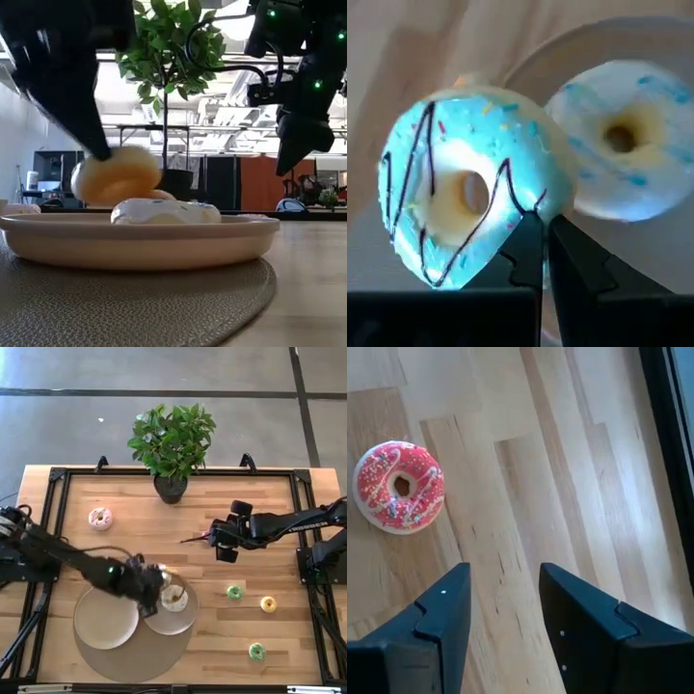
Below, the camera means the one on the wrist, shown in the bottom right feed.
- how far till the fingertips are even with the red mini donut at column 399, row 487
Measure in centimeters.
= 6.6
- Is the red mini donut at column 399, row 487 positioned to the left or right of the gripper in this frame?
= left
